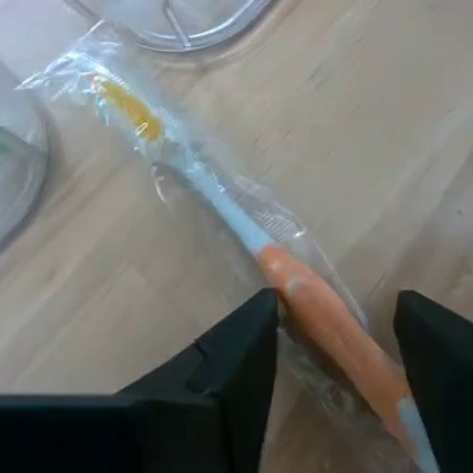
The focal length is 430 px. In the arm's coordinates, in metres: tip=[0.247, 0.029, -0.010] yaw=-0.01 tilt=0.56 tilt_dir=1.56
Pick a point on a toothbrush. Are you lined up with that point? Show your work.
Toothbrush: pixel (317, 309)
Going straight down, the gripper lands at: (337, 314)
Offset right in the picture ≈ -0.006 m
Offset up in the picture ≈ 0.000 m
Picture right, in the arm's axes = (cos(yaw), sin(yaw)) = (cos(-0.01), sin(-0.01)) = (1.000, -0.010)
Picture up, in the arm's axes = (-sin(yaw), cos(yaw)) = (0.010, 1.000)
Move = offset right * picture right + offset up * picture up = -0.006 * (1.000, -0.010) + 0.000 * (0.010, 1.000) = (-0.006, 0.000) m
Target = tip + move = (0.247, 0.029) + (-0.006, 0.000) = (0.241, 0.029) m
Distance to move = sqrt((-0.006)^2 + 0.000^2) = 0.006 m
Lined up (within 0.02 m)? 0.006 < 0.02, so yes
